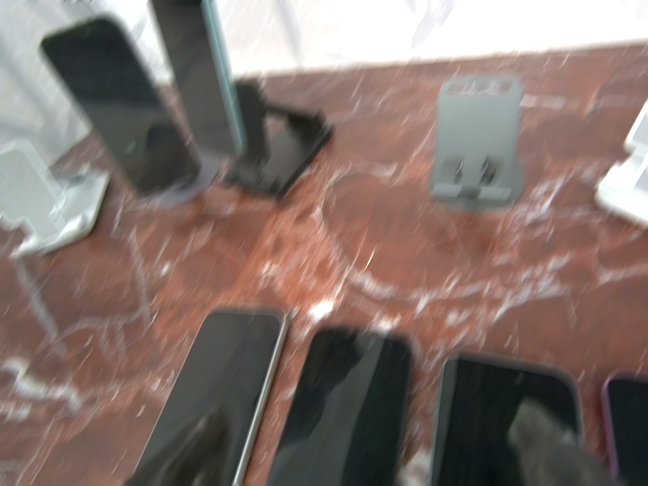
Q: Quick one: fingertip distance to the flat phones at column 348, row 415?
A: About 10.8 centimeters
